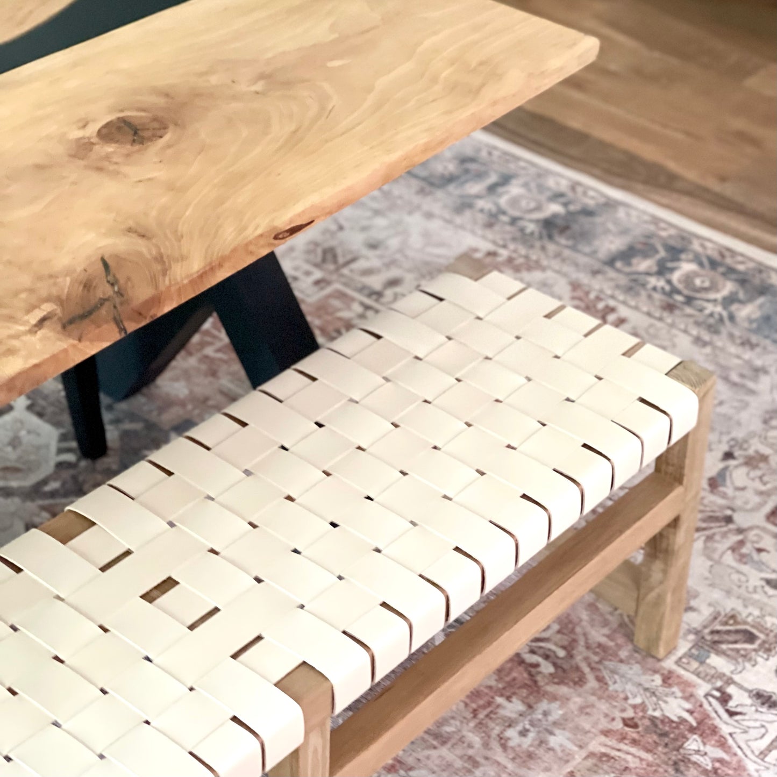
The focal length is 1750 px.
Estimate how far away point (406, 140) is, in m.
1.957
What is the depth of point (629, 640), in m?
2.409
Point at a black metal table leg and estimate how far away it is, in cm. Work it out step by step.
Pixel: (262, 319)
Endpoints: (243, 269), (282, 370)
Apparent size = sqrt((282 - 243)^2 + (370 - 269)^2) = 108 px
Actual size ≈ 14.8 cm
Depth = focal length * actual size / apparent size = 1750 * 14.8 / 108 = 239.8 cm
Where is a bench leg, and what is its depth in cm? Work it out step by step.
Pixel: (676, 532)
Endpoints: (653, 653), (701, 369)
Apparent size = sqrt((701 - 653)^2 + (653 - 369)^2) = 288 px
Actual size ≈ 37.5 cm
Depth = focal length * actual size / apparent size = 1750 * 37.5 / 288 = 227.9 cm
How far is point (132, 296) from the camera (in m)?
1.760
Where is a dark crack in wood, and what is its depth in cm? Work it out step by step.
Pixel: (114, 295)
Endpoints: (104, 256), (123, 336)
Apparent size = sqrt((123 - 104)^2 + (336 - 256)^2) = 82 px
Actual size ≈ 8.3 cm
Depth = focal length * actual size / apparent size = 1750 * 8.3 / 82 = 177.1 cm
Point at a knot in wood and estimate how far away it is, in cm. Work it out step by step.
Pixel: (133, 130)
Endpoints: (97, 134), (169, 127)
Apparent size = sqrt((169 - 97)^2 + (134 - 127)^2) = 72 px
Actual size ≈ 8.1 cm
Depth = focal length * actual size / apparent size = 1750 * 8.1 / 72 = 196.9 cm
